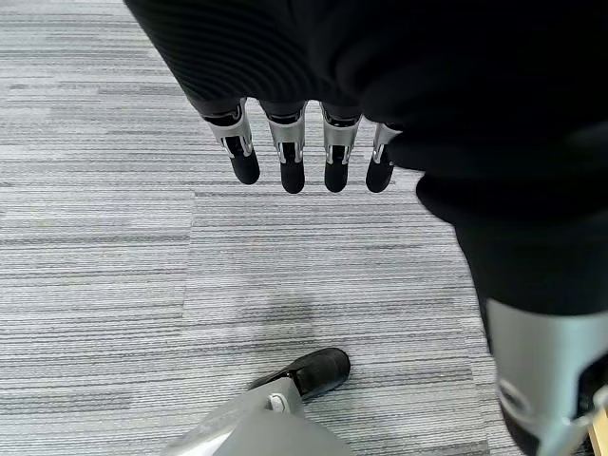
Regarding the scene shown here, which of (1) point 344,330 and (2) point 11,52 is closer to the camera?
(1) point 344,330

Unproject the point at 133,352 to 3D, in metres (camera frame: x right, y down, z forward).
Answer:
(-0.304, 0.186, 0.509)

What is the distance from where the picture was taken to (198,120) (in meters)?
0.703

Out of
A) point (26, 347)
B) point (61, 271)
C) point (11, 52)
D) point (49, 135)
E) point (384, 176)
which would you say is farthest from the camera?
point (11, 52)

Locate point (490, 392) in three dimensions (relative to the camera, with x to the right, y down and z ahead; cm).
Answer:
(33.2, 27.4, 54.9)

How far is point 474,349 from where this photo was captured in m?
0.578

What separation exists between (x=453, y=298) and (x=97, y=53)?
40.73 inches

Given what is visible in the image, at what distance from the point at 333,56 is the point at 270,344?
20.83 inches

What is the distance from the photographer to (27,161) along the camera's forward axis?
2.026 feet

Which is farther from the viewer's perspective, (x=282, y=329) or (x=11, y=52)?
(x=11, y=52)

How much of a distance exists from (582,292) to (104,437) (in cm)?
62.3

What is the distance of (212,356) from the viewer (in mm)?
519

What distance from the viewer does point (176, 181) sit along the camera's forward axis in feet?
2.092

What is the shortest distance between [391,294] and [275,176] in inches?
14.19

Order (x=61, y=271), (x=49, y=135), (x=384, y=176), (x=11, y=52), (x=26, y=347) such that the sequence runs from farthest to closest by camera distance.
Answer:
(x=11, y=52) > (x=49, y=135) > (x=61, y=271) > (x=26, y=347) > (x=384, y=176)

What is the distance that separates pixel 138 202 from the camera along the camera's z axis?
0.610 metres

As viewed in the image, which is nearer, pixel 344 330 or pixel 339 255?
pixel 344 330

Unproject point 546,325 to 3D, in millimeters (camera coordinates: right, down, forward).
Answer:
(54, 18, 67)

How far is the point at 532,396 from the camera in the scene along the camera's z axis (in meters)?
0.079

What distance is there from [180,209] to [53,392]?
1.220 feet

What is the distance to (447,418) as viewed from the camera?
0.523 metres

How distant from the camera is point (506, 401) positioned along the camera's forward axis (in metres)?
0.086

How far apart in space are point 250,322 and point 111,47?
0.796 meters
